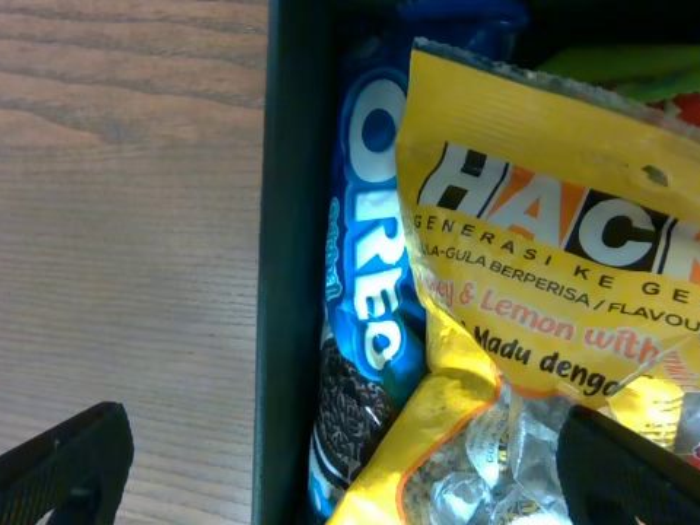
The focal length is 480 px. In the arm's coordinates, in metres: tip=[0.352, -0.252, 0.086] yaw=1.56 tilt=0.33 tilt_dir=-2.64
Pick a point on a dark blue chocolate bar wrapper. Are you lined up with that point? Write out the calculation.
Dark blue chocolate bar wrapper: pixel (374, 369)
Going straight down, the gripper lands at: (361, 355)
Offset right in the picture ~ 0.004 m
Offset up in the picture ~ -0.004 m
Picture right, in the arm's axes = (cos(yaw), sin(yaw)) = (cos(1.56), sin(1.56)) = (0.011, 1.000)
Picture up, in the arm's axes = (-sin(yaw), cos(yaw)) = (-1.000, 0.011)
Move = offset right * picture right + offset up * picture up = 0.004 * (0.011, 1.000) + (-0.004) * (-1.000, 0.011) = (0.004, 0.004) m
New position = tip + move = (0.352, -0.252) + (0.004, 0.004) = (0.356, -0.248) m
Distance to move = sqrt(0.004**2 + 0.004**2) = 0.006 m
Lined up (within 0.02 m)? 0.006 < 0.02, so yes
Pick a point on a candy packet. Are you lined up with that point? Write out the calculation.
Candy packet: pixel (597, 220)
Going straight down, the gripper lands at: (361, 355)
Offset right in the picture ~ 0.054 m
Offset up in the picture ~ 0.042 m
Picture right, in the arm's axes = (cos(yaw), sin(yaw)) = (cos(1.56), sin(1.56)) = (0.011, 1.000)
Picture up, in the arm's axes = (-sin(yaw), cos(yaw)) = (-1.000, 0.011)
Move = offset right * picture right + offset up * picture up = 0.054 * (0.011, 1.000) + 0.042 * (-1.000, 0.011) = (-0.041, 0.054) m
New position = tip + move = (0.352, -0.252) + (-0.041, 0.054) = (0.311, -0.198) m
Distance to move = sqrt((-0.041)**2 + 0.054**2) = 0.068 m
Lined up (within 0.02 m)? 0.068 >= 0.02, so no
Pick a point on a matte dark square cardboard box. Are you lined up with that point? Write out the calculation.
Matte dark square cardboard box: pixel (572, 22)
Going straight down, the gripper lands at: (361, 355)
Offset right in the picture ~ 0.062 m
Offset up in the picture ~ 0.101 m
Picture right, in the arm's axes = (cos(yaw), sin(yaw)) = (cos(1.56), sin(1.56)) = (0.011, 1.000)
Picture up, in the arm's axes = (-sin(yaw), cos(yaw)) = (-1.000, 0.011)
Move = offset right * picture right + offset up * picture up = 0.062 * (0.011, 1.000) + 0.101 * (-1.000, 0.011) = (-0.100, 0.063) m
New position = tip + move = (0.352, -0.252) + (-0.100, 0.063) = (0.252, -0.189) m
Distance to move = sqrt((-0.100)**2 + 0.063**2) = 0.118 m
Lined up (within 0.02 m)? 0.118 >= 0.02, so no
